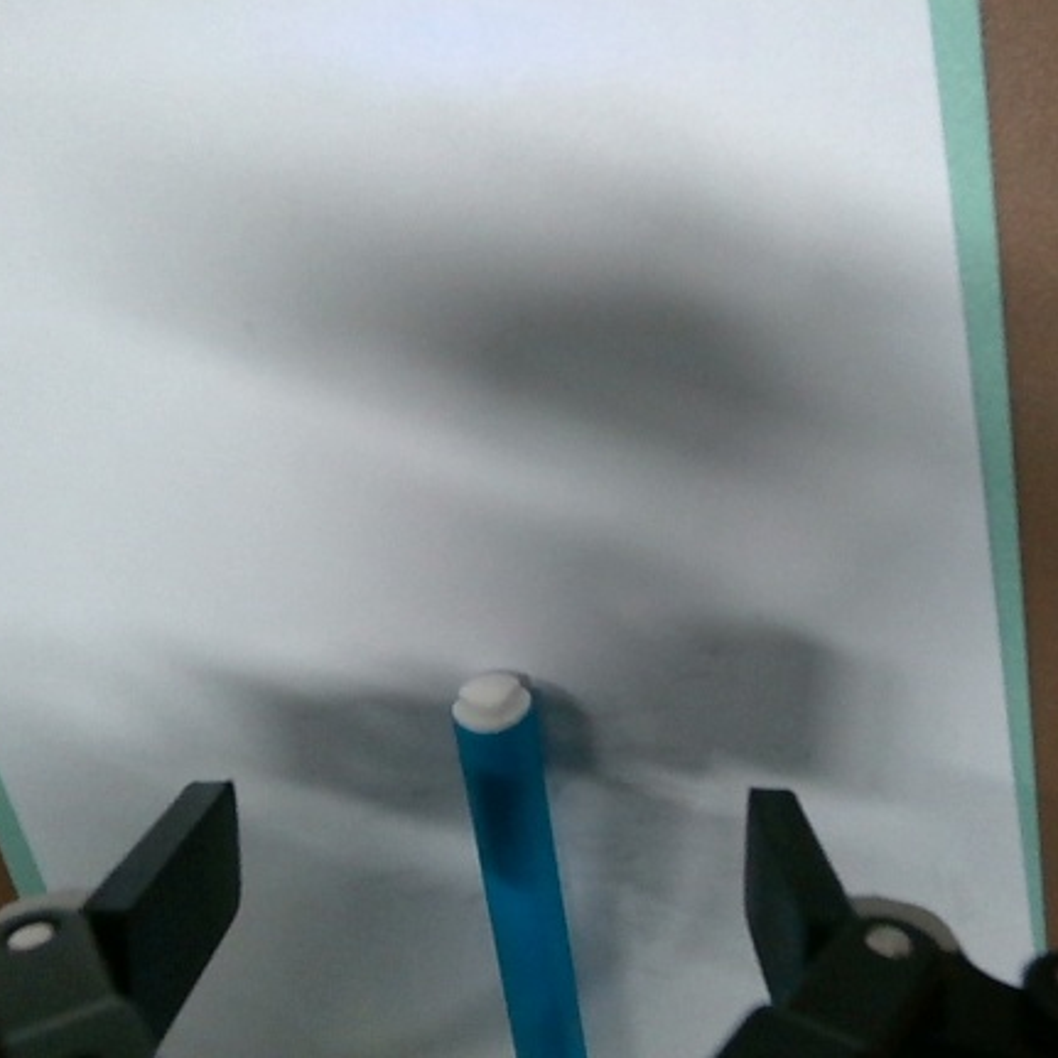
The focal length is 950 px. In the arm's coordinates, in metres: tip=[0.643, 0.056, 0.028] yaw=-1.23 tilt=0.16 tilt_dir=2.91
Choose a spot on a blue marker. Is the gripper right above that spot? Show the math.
Blue marker: pixel (499, 757)
Where the gripper would land: (511, 772)
Gap right in the picture ≈ -0.003 m
Gap up in the picture ≈ 0.004 m
Picture right, in the arm's axes = (cos(yaw), sin(yaw)) = (cos(-1.23), sin(-1.23)) = (0.334, -0.942)
Picture up, in the arm's axes = (-sin(yaw), cos(yaw)) = (0.942, 0.334)
Move = gap right * picture right + gap up * picture up = -0.003 * (0.334, -0.942) + 0.004 * (0.942, 0.334) = (0.003, 0.004) m
Target = tip + move = (0.643, 0.056) + (0.003, 0.004) = (0.646, 0.060) m
Length of the move = sqrt(0.003^2 + 0.004^2) = 0.005 m
Lined up (within 0.02 m)? 0.005 < 0.02, so yes
